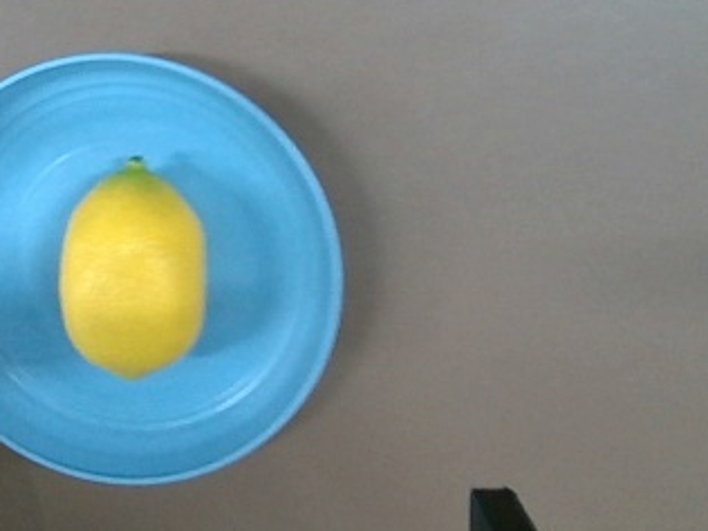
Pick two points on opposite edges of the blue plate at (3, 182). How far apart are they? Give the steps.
Actual size ≈ 19.7 cm
Edge pixels: (123, 54), (123, 482)
Apparent size = 482 - 54 = 428 px
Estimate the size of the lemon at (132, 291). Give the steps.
Actual size ≈ 9.0 cm
Edge pixels: (132, 160), (132, 377)
Apparent size = 377 - 160 = 217 px
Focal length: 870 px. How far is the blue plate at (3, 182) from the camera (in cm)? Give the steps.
Depth = focal length × actual size / apparent size = 870 × 19.7 / 428 = 40.0 cm
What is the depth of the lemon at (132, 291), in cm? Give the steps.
Depth = focal length × actual size / apparent size = 870 × 9.0 / 217 = 36.1 cm
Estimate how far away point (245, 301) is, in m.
0.397
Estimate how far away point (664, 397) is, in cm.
39.4
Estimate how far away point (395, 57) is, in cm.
37.8
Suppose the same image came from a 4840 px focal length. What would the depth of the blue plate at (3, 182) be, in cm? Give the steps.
Depth = focal length × actual size / apparent size = 4840 × 19.7 / 428 = 222.8 cm
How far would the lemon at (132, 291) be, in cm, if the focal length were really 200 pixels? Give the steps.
Depth = focal length × actual size / apparent size = 200 × 9.0 / 217 = 8.3 cm
